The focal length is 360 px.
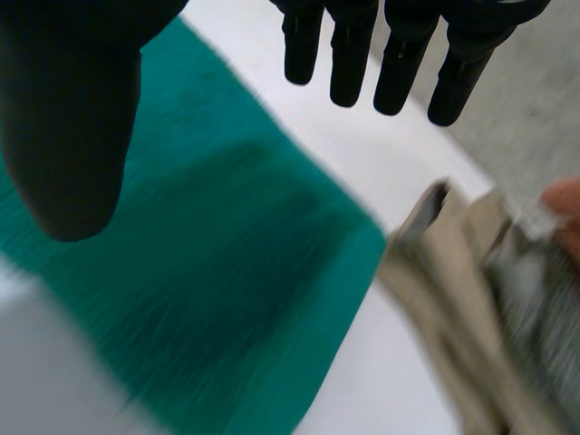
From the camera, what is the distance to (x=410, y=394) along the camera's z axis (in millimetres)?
197

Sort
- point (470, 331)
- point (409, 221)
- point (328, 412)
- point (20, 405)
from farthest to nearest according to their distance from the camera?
point (409, 221) → point (470, 331) → point (328, 412) → point (20, 405)

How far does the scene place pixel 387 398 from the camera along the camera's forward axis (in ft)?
0.611

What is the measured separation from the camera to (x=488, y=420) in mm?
199

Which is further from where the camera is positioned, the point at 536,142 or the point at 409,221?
the point at 536,142

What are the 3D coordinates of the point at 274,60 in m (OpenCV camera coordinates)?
(-0.013, -0.151, 0.348)

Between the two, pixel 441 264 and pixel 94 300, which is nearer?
pixel 94 300

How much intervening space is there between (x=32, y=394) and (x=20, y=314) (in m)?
0.026

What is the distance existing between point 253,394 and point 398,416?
0.293 ft

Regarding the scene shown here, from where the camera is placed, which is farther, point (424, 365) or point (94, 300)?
point (424, 365)

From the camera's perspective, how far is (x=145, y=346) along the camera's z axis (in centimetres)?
13.3

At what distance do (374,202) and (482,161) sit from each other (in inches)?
14.38

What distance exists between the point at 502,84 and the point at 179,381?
0.580m

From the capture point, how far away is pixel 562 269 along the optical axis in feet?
0.635

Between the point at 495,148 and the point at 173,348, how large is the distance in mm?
573

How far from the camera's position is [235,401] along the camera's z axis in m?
0.137

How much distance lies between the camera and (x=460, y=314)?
8.01 inches

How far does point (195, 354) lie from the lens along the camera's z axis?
0.140m

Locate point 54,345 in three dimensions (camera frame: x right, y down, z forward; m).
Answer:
(-0.078, 0.044, 0.119)

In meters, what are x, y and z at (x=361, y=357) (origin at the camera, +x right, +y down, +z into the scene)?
(0.040, 0.077, 0.192)

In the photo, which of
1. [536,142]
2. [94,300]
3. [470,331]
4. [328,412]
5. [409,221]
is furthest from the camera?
[536,142]

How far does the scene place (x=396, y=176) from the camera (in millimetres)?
357

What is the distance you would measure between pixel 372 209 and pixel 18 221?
0.233 m
